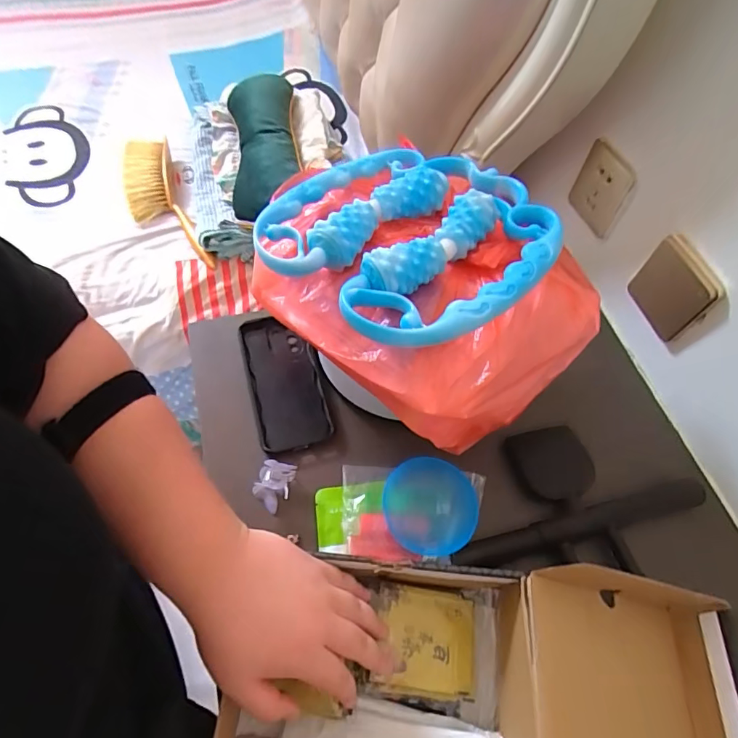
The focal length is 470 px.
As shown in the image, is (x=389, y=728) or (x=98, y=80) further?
(x=98, y=80)

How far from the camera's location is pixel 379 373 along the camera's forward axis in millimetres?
369

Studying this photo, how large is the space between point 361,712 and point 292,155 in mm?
850

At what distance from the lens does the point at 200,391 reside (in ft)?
1.774

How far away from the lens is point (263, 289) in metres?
0.441

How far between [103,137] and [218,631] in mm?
1118

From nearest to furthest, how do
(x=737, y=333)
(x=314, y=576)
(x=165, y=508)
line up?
(x=165, y=508)
(x=314, y=576)
(x=737, y=333)

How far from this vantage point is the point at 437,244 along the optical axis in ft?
1.200

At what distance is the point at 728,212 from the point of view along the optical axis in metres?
0.518

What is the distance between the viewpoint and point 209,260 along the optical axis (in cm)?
85.7

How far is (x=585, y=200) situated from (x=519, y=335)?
32.7 cm

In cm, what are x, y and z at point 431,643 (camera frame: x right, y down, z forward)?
(4.8, 21.3, 36.7)

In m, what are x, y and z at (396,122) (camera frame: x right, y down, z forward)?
(0.053, -0.482, 0.921)

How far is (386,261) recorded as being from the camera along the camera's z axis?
346 millimetres

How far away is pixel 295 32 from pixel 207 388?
3.508 feet

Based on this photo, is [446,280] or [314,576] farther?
[446,280]

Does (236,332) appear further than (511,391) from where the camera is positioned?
Yes

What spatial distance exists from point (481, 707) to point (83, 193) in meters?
1.230

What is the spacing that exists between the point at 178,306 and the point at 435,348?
640 mm

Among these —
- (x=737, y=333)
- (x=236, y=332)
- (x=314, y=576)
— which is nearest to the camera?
(x=314, y=576)

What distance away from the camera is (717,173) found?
1.568 feet

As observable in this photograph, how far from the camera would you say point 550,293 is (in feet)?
1.241

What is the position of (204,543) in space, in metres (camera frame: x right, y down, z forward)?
(-0.102, 0.108, 0.292)
